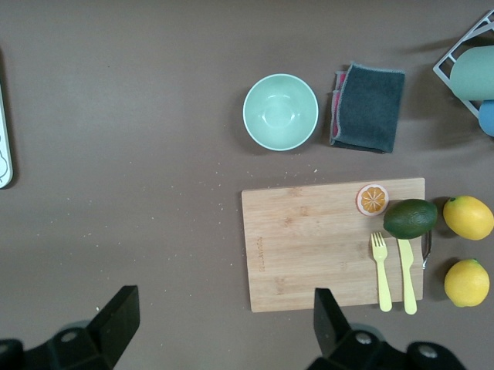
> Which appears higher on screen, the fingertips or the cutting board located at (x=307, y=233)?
The cutting board located at (x=307, y=233).
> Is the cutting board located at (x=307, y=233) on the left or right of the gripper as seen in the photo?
Right.
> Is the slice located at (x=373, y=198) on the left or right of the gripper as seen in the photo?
Right.
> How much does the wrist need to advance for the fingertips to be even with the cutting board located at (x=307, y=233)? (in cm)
Around 37.6 cm.
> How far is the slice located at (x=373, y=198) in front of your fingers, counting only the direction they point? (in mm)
Around 366 mm.
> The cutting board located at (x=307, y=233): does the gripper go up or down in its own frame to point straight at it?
Down.
